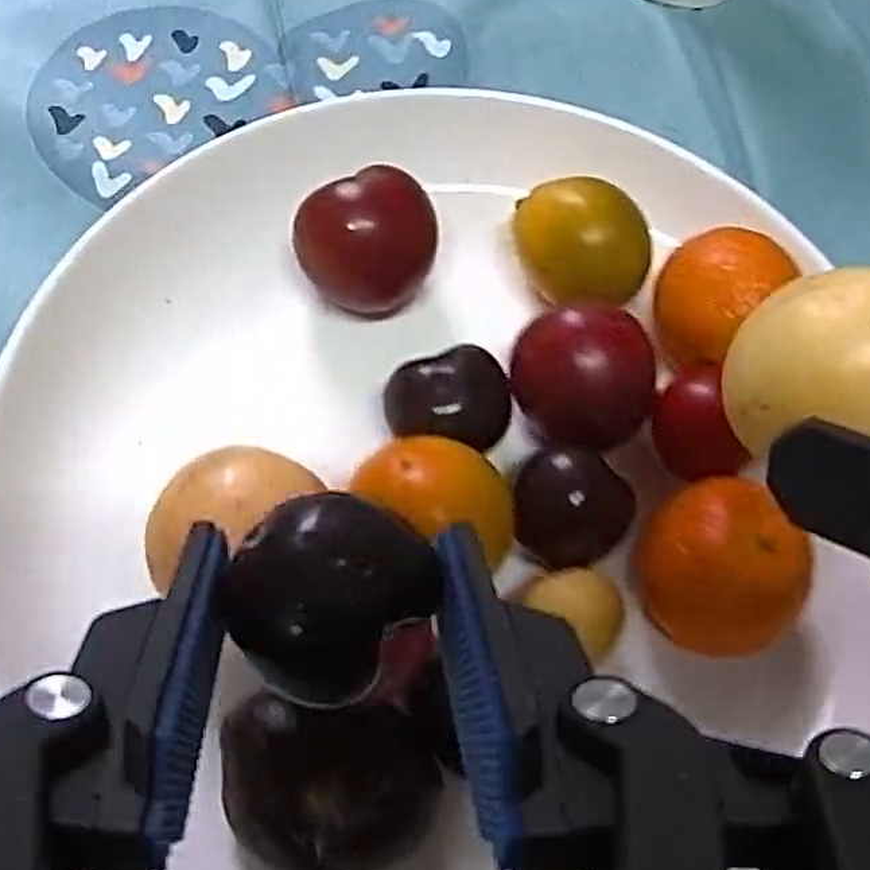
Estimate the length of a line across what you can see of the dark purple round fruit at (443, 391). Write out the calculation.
Actual size ≈ 3.1 cm
Edge pixels: (388, 382), (511, 404)
Size in the image = √((511 - 388)² + (404 - 382)²) = 125 px
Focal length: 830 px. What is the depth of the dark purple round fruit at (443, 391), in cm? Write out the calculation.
Depth = focal length × actual size / size in the image = 830 × 3.1 / 125 = 20.6 cm
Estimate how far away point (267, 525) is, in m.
0.115
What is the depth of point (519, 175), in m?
0.250
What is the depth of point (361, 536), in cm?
11.2
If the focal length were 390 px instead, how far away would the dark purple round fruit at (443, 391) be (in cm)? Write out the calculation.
Depth = focal length × actual size / size in the image = 390 × 3.1 / 125 = 9.7 cm
